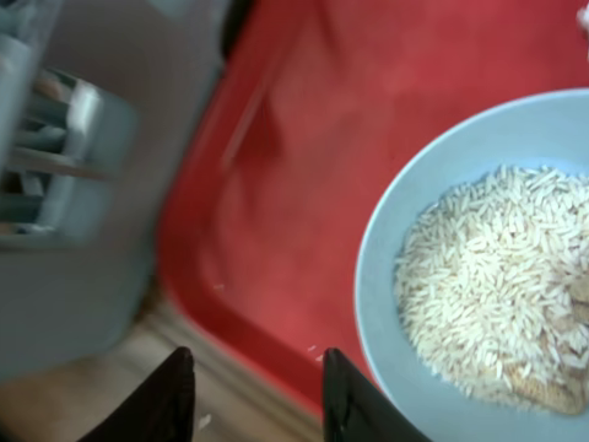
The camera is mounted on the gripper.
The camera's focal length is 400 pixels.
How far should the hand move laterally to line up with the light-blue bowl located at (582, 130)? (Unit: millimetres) 103 millimetres right
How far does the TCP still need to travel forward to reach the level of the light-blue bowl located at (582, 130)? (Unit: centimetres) 5.4 centimetres
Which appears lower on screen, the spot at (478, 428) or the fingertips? the spot at (478, 428)
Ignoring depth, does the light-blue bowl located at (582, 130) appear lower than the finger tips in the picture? no
